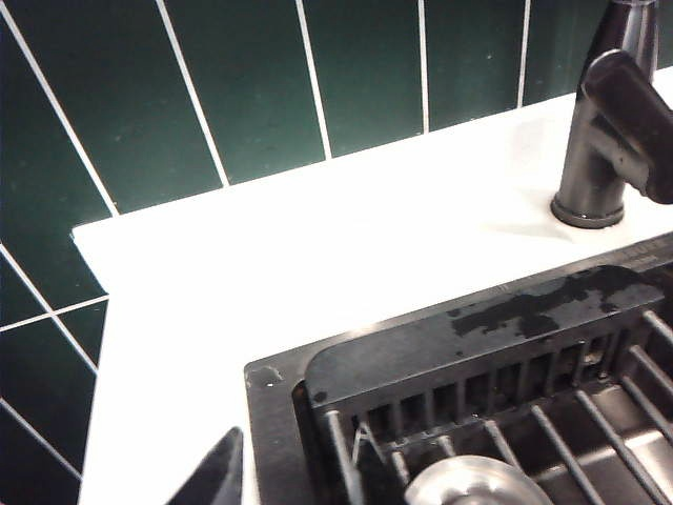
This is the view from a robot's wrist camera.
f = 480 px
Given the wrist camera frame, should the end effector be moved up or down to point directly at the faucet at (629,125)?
up
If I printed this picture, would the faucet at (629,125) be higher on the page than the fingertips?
yes
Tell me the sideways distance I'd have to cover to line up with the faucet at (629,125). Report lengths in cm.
14.0 right
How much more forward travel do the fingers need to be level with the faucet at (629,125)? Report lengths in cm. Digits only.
16.2
